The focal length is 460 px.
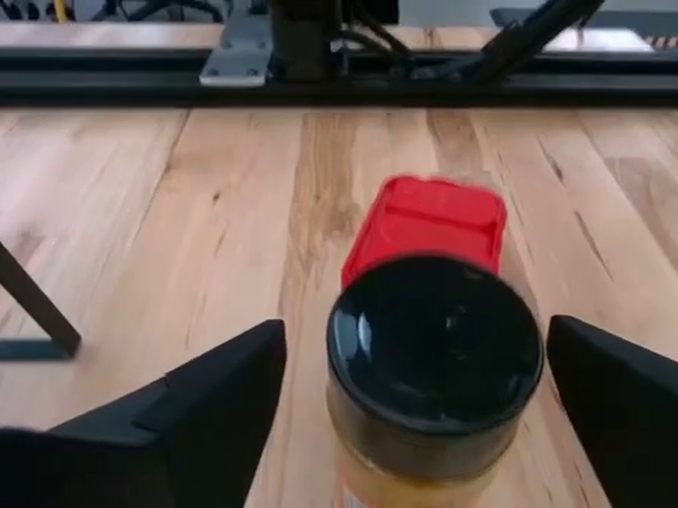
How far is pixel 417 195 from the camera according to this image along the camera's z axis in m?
0.167

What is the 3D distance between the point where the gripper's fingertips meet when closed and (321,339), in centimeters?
12.2

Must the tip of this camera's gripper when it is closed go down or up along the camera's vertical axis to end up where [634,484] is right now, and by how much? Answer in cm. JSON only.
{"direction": "down", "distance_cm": 1.9}

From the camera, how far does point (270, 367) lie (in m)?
0.093

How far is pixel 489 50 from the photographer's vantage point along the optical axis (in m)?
0.364

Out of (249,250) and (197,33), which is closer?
(249,250)

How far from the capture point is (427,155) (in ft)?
1.092

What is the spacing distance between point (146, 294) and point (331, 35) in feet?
0.786

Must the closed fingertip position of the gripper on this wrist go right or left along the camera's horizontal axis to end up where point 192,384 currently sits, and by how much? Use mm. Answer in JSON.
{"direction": "left", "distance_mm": 43}

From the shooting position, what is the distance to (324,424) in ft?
0.636

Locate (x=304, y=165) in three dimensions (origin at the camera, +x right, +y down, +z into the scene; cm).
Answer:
(-2.4, -6.2, 32.8)

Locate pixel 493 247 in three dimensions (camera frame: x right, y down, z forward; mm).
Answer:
(52, -2, 149)

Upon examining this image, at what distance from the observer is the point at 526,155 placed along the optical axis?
32.9cm

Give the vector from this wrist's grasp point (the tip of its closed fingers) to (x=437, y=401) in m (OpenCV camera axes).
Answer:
(-0.003, 0.006, -0.028)

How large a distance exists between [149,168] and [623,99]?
38.7cm

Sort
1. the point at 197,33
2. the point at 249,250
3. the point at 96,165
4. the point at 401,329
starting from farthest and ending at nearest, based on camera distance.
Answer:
the point at 197,33 > the point at 96,165 > the point at 249,250 > the point at 401,329

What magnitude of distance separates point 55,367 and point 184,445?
194mm

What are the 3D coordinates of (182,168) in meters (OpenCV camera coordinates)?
(-0.108, -0.060, 0.331)

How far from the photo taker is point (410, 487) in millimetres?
92

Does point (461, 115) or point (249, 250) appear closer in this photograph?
point (249, 250)

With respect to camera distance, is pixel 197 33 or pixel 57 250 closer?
pixel 57 250

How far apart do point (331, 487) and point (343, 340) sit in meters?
0.113

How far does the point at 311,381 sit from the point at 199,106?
274 millimetres

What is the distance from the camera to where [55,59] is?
1.374 feet

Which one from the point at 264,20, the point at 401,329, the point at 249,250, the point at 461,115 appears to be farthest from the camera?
the point at 264,20

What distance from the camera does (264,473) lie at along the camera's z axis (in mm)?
181

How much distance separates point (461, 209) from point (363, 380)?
0.313 feet
